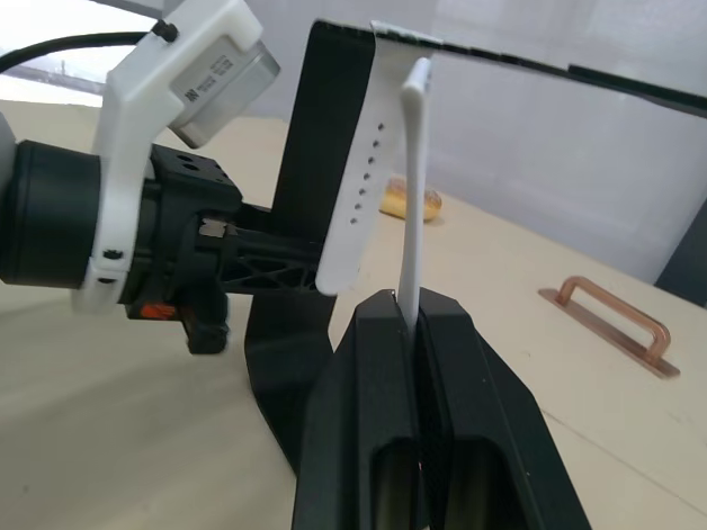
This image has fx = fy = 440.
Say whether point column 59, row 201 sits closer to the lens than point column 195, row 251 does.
Yes.
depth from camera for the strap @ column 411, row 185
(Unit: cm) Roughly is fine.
7
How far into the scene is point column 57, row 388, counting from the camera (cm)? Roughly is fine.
20
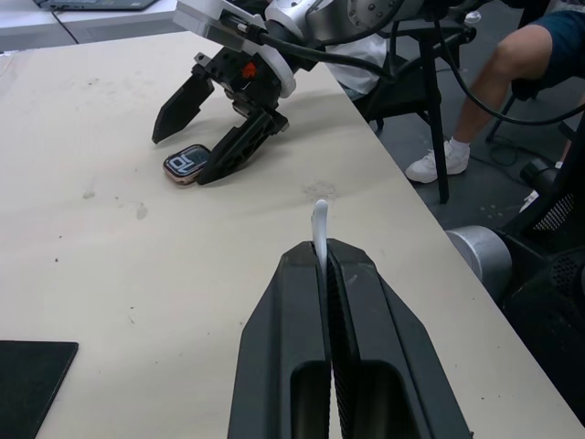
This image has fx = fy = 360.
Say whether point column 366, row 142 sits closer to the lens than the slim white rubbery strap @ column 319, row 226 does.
No.
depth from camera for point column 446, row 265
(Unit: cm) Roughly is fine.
23
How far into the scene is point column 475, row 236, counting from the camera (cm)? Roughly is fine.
36
